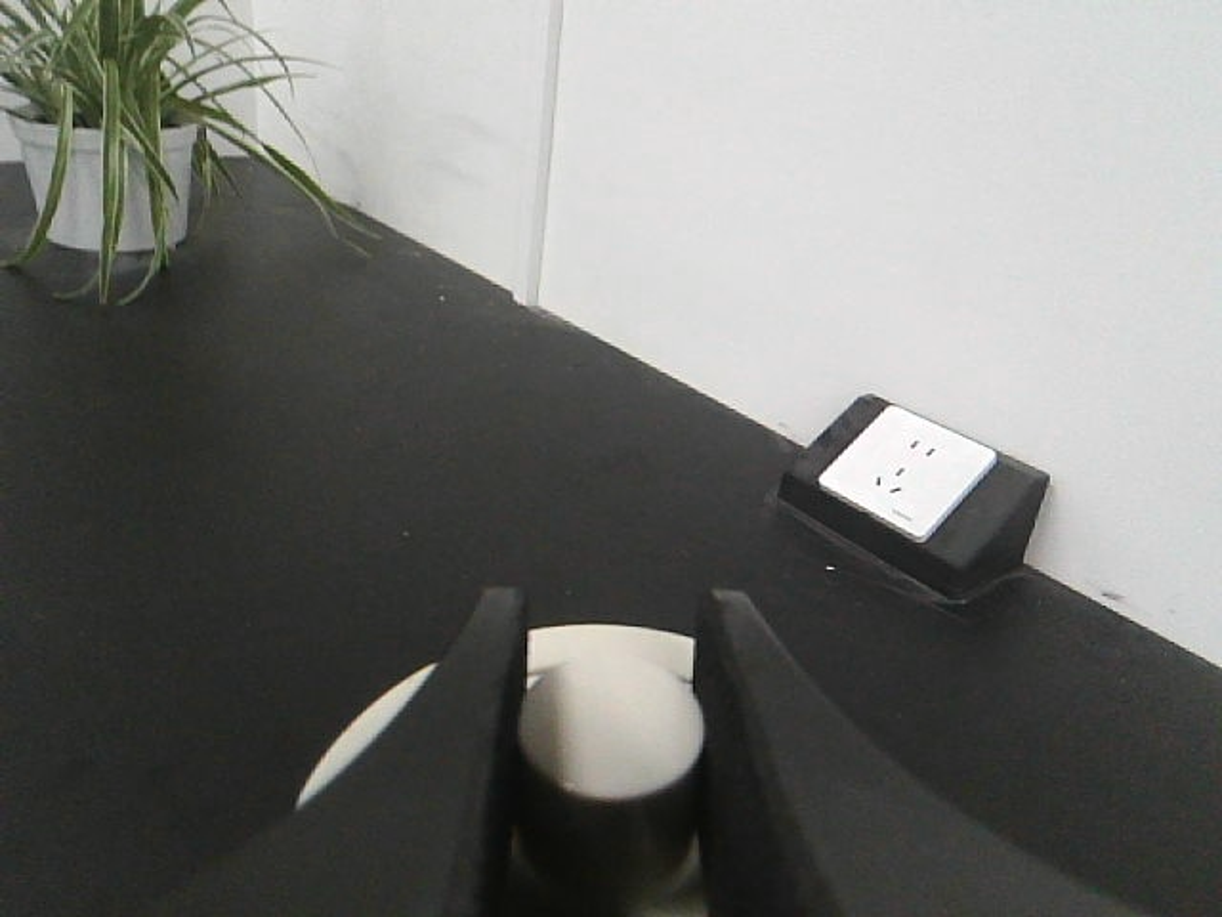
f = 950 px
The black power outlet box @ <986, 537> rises 7 centimetres from the work surface.
